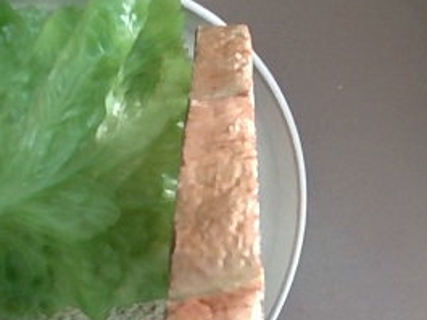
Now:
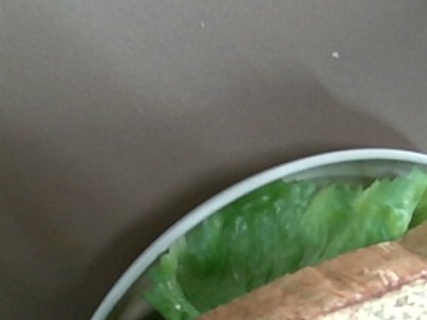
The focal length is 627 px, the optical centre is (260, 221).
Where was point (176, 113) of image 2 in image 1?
out of view
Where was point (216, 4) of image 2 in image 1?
out of view
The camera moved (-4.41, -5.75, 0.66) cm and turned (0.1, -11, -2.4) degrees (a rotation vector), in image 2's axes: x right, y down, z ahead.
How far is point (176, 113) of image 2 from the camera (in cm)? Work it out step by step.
In image 1: out of view, so can't triangulate
Estimated depth ≈ 19.4 cm
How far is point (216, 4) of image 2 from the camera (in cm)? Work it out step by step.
In image 1: out of view, so can't triangulate
Estimated depth ≈ 18.7 cm
